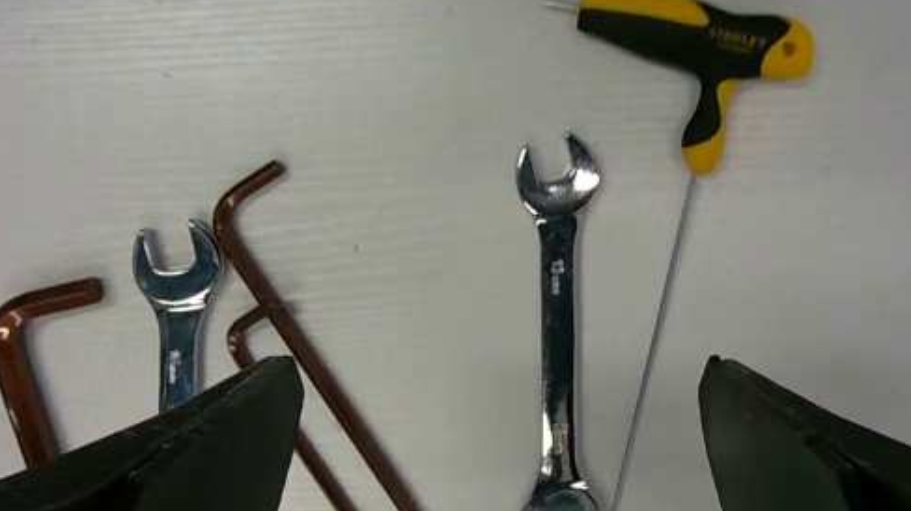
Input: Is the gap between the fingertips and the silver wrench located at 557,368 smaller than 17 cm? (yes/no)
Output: Yes.
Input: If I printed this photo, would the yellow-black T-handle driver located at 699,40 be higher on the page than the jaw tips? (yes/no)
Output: Yes.
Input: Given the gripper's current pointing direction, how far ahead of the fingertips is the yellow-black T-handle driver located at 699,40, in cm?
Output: Still 12.8 cm.
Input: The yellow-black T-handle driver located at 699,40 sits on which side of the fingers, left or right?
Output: Easy: right.
